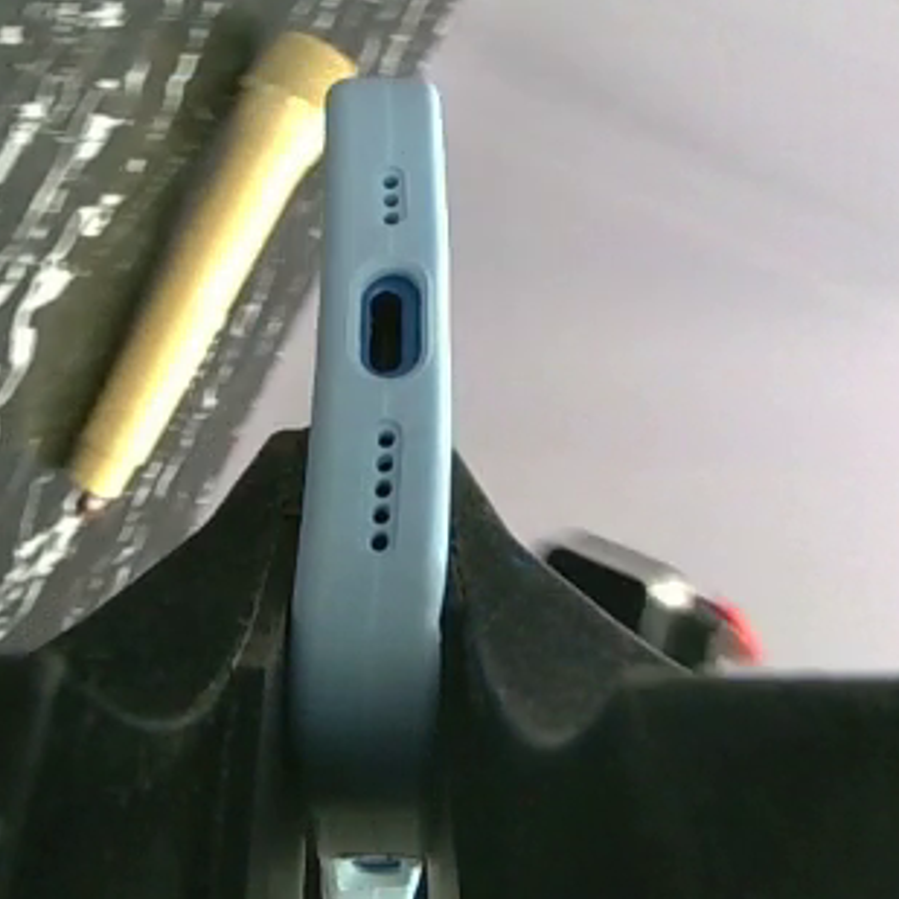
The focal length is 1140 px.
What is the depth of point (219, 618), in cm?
8.7
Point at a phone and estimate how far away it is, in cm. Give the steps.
Location: (379, 475)
Opposite edges: (302, 503), (450, 513)
Size in pixels = sqrt((450 - 302)**2 + (513 - 503)**2) = 148 px
Actual size ~ 1.2 cm
Distance from the camera = focal length * actual size / size in pixels = 1140 * 1.2 / 148 = 9.2 cm
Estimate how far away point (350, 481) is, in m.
0.094
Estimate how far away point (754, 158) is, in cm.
86.7
